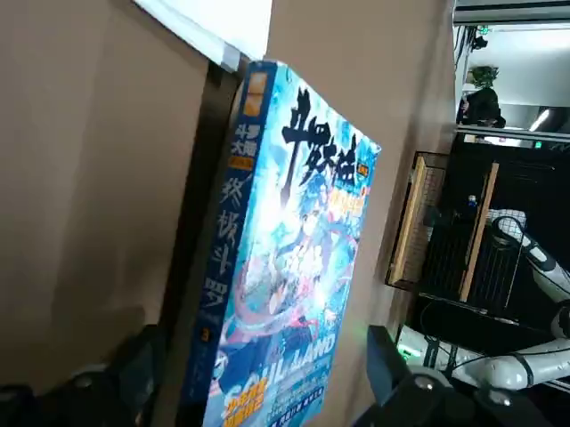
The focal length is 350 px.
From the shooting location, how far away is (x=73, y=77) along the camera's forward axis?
0.335ft

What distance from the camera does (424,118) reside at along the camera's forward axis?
2.472 ft

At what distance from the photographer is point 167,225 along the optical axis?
14.9 centimetres

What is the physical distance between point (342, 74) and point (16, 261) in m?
0.26

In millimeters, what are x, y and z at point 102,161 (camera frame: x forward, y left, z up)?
(116, 62, 19)

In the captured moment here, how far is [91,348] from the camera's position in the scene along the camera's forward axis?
12.7 centimetres

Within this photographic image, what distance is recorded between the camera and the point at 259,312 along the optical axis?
6.50 inches

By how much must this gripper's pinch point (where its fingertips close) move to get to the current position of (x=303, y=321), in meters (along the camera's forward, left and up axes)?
(0.055, -0.018, -0.012)

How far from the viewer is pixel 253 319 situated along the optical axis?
16.2cm

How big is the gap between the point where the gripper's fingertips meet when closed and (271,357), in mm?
39

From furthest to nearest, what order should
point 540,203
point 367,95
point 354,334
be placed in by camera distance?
point 540,203, point 354,334, point 367,95

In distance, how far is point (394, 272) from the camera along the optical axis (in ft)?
2.45

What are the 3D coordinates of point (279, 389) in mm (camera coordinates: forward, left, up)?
(202, 4, -101)

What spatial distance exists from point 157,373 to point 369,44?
0.33 m

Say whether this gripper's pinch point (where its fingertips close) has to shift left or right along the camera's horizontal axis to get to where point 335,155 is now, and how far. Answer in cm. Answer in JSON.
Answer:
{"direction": "right", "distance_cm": 3.7}

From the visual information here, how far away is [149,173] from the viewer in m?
0.13

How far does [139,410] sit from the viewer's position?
0.384 feet

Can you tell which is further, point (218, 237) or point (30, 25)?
point (218, 237)

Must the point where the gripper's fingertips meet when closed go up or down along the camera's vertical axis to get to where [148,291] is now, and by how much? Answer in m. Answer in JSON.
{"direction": "up", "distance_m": 0.019}

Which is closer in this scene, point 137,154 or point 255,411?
point 137,154

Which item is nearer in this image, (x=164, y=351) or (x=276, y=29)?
(x=164, y=351)

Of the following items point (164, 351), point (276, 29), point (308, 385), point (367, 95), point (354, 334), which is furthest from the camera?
point (354, 334)

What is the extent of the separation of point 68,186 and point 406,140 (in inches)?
23.27

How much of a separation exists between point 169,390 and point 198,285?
0.05 m

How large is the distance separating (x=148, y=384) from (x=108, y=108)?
3.84 inches

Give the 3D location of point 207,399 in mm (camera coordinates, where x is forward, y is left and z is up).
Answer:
(144, 33, -76)

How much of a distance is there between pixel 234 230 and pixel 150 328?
0.05m
